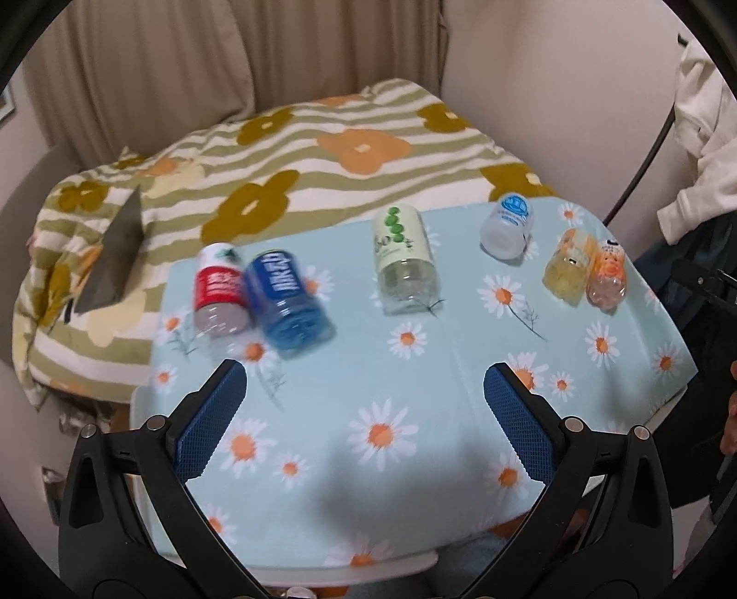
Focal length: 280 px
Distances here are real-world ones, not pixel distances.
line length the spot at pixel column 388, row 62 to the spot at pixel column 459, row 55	40.9 cm
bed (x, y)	column 322, row 152
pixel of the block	Not in view
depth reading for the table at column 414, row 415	23.9 cm
